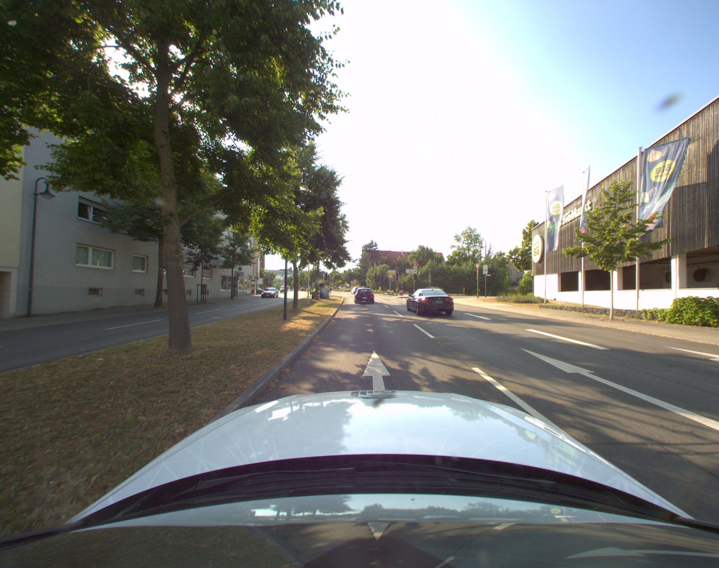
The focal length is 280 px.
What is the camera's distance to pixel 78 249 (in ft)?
56.4

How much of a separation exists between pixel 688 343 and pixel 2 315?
26.2 metres

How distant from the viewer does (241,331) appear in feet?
30.4

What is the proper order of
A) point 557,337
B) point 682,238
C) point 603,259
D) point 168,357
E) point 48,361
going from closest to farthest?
point 168,357, point 48,361, point 557,337, point 603,259, point 682,238

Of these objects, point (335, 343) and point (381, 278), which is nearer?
point (335, 343)

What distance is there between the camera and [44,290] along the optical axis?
15141mm

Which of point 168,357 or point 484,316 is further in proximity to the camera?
point 484,316

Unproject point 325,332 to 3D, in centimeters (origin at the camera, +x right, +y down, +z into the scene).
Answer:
(-112, 163, 949)

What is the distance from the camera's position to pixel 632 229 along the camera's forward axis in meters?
11.1

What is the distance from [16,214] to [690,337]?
26.7 metres

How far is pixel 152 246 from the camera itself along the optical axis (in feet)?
76.3

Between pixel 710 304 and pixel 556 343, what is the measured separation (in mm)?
6955

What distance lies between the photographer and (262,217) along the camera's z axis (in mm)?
9564

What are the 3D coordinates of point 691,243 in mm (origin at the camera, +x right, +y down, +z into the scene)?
(14410, -1741, 11536)

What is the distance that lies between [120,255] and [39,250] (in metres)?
5.10

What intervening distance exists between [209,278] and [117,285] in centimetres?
1344

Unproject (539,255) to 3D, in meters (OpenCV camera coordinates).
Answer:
(19.51, -3.02, 29.39)

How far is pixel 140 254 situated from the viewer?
71.9ft

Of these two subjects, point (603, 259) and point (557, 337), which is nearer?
point (557, 337)

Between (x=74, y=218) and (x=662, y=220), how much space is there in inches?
1160

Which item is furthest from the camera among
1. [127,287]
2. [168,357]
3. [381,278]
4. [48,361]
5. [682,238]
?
[381,278]

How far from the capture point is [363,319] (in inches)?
514

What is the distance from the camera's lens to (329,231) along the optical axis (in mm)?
16779
